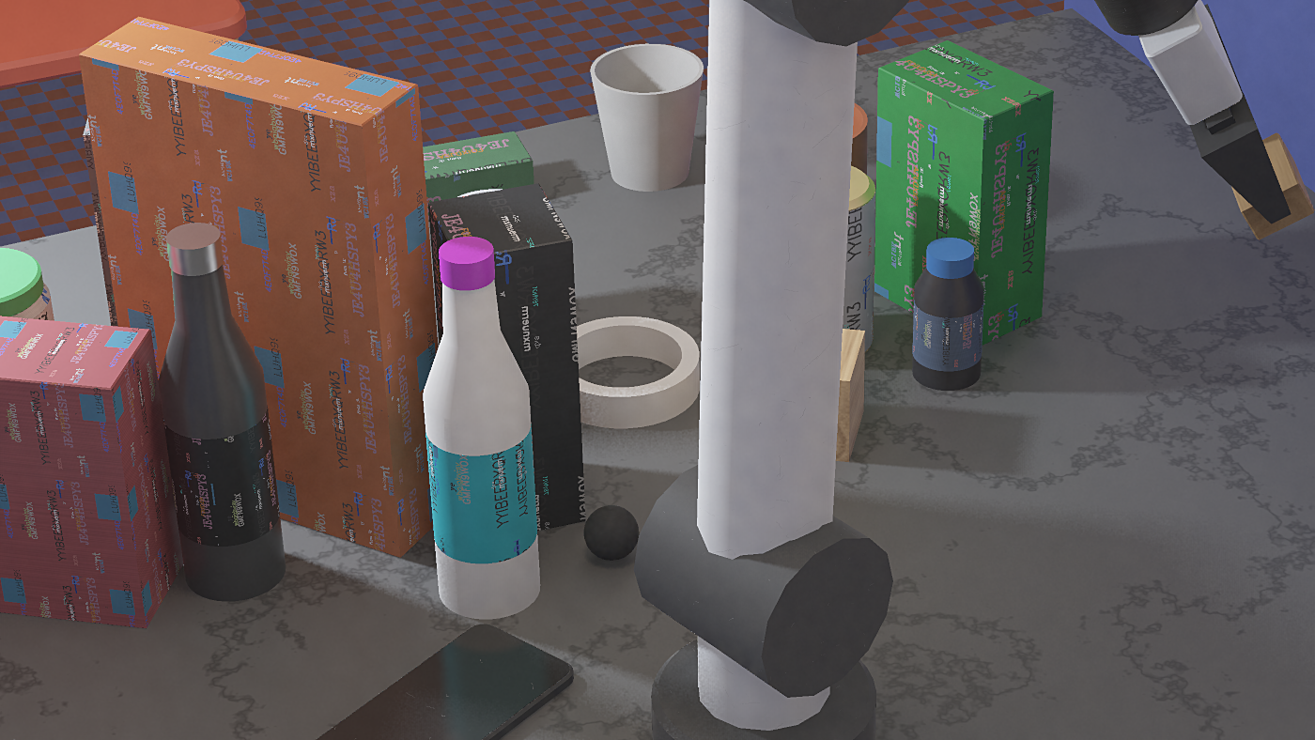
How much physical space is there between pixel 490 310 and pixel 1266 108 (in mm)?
767

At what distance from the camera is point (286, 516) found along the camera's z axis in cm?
179.5

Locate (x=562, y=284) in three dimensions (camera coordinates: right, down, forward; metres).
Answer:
(-0.055, -0.050, 1.696)

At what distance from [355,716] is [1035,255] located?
59.0 cm

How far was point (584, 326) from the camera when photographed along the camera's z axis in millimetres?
1936

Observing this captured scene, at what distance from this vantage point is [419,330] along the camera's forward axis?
1714 millimetres

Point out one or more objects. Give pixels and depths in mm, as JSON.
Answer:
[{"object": "box", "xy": [964, 177], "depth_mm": 1889}]

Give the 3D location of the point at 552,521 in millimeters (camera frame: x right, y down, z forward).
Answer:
(-64, 92, 1781)

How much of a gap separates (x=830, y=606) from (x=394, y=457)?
32.9 cm

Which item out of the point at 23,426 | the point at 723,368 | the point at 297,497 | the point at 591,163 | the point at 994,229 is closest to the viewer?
the point at 723,368

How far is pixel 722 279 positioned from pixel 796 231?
0.05m

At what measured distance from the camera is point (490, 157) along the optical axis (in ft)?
6.93

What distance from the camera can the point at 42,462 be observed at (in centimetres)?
165.8

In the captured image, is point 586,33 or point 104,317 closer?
point 104,317

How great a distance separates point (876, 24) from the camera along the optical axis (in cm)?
135.8

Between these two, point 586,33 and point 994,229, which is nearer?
point 994,229

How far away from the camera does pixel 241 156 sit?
1.66 m

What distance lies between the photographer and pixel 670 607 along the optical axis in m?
1.55
